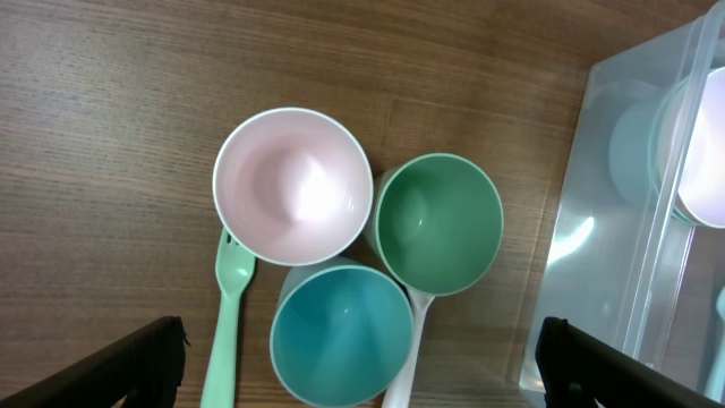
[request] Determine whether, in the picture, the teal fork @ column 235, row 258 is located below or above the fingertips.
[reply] above
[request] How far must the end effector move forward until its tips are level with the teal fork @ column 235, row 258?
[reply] 13.5 centimeters
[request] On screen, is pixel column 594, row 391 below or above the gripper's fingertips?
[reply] below
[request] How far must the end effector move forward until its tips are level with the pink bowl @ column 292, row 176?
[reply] 16.7 centimeters
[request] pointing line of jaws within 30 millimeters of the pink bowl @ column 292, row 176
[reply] no
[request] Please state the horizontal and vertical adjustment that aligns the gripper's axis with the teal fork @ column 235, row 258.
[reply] 8.6 centimeters to the left, 6.9 centimeters down
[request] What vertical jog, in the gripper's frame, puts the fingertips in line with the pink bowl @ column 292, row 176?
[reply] 2.2 centimeters down
